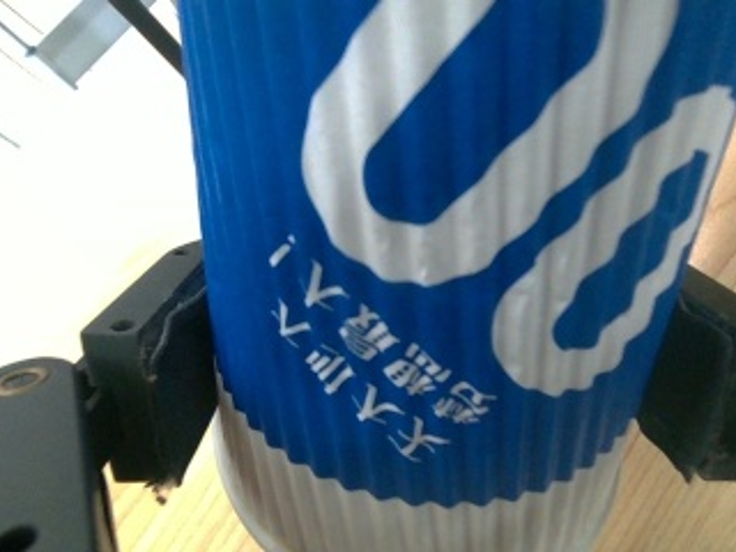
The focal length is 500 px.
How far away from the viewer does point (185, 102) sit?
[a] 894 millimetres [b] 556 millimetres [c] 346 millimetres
[c]

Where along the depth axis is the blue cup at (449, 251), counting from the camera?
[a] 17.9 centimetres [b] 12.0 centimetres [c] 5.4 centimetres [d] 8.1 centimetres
[c]

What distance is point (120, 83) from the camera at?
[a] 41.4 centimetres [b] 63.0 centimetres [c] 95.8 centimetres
[a]

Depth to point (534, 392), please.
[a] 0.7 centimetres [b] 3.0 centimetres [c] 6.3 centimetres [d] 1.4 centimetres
[c]

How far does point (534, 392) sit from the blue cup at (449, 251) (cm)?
2.3 centimetres

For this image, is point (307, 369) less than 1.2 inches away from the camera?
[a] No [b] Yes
[a]

